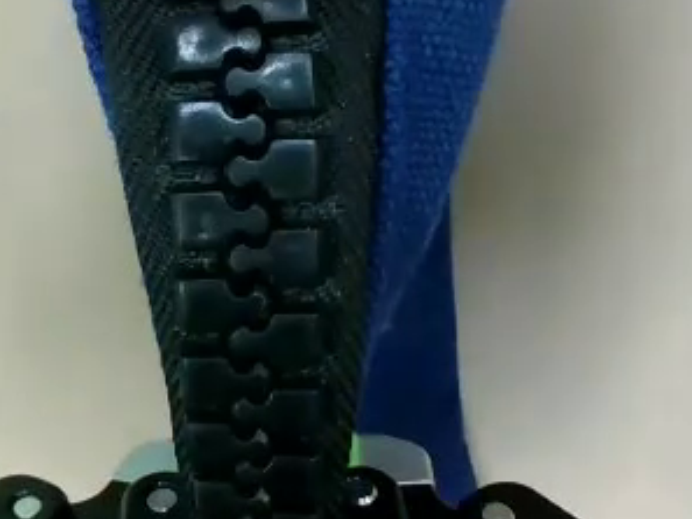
[request] how about the point at x=667, y=503, is it farther than 11 centimetres from the camera
(Y/N)
[reply] Y
[request] how about the point at x=269, y=77, is it farther than 20 centimetres from the camera
(Y/N)
[reply] N
[request] how about the point at x=287, y=378, is it farther than 10 centimetres from the camera
(Y/N)
[reply] N
[request] how about the point at x=627, y=103, is it farther than 35 centimetres from the camera
(Y/N)
[reply] N
